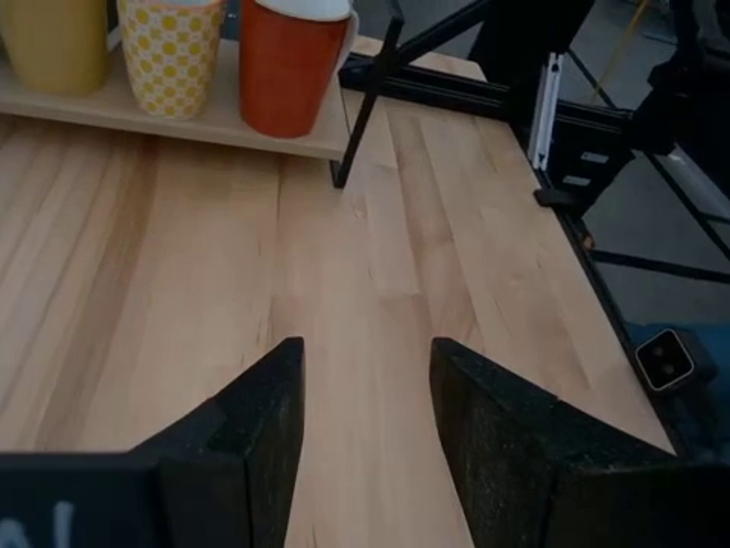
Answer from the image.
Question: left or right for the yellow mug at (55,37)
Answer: I'm going with left.

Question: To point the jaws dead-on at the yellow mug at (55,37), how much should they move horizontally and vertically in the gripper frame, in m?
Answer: The in-plane displacement from the gripper axis to the yellow mug at (55,37) amounts to 0.242 m to the left and 0.106 m up.

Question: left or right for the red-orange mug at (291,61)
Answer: I'm going with left.

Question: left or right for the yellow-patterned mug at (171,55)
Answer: I'm going with left.

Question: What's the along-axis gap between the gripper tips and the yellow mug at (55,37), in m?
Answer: It's 0.353 m.

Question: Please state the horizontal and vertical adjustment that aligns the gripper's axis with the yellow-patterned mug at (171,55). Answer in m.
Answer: Shift 0.145 m to the left and 0.091 m up.

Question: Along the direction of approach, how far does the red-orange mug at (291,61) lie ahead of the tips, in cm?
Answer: The red-orange mug at (291,61) is 35.1 cm ahead.

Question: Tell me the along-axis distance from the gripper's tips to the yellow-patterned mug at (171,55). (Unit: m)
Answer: Looks like 0.348 m.

